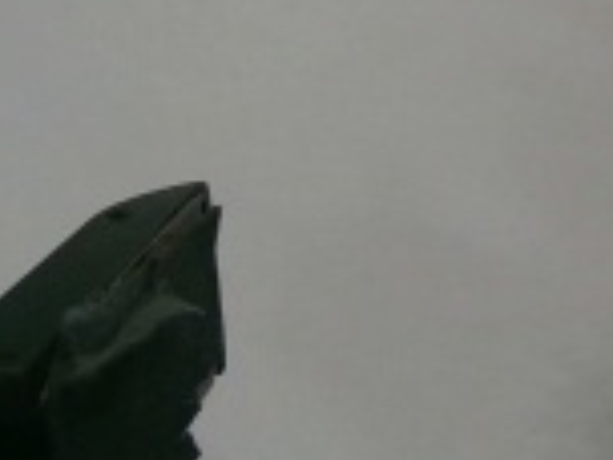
(1) The spot at pixel 34,155 and the spot at pixel 421,417: which one is nearer to the camera?
A: the spot at pixel 34,155
B: the spot at pixel 421,417
Solution: B
(2) Checking: how far is the spot at pixel 34,155 from the spot at pixel 155,236?
A: 18mm
B: 72mm
C: 144mm
D: 36mm
Solution: C
(3) What depth does the camera see the spot at pixel 74,70 at?
A: 233mm
B: 364mm
Solution: A
